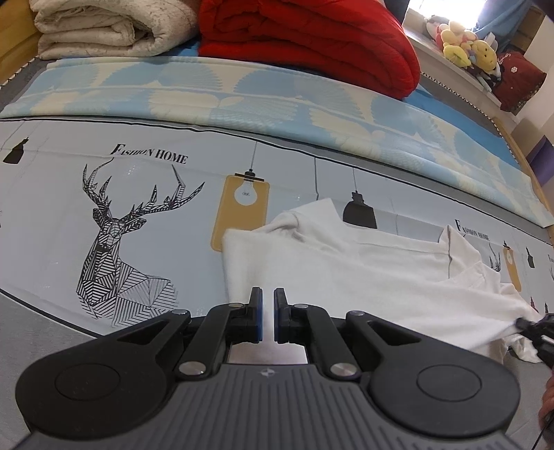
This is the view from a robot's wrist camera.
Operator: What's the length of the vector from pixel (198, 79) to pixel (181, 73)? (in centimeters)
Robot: 5.0 cm
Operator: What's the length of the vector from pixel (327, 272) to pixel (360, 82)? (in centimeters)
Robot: 53.2 cm
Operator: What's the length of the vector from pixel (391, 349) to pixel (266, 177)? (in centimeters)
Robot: 31.5 cm
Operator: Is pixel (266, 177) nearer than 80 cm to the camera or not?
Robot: Yes
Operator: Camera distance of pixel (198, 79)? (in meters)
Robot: 0.453 m
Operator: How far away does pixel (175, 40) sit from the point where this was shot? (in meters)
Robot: 0.449 m
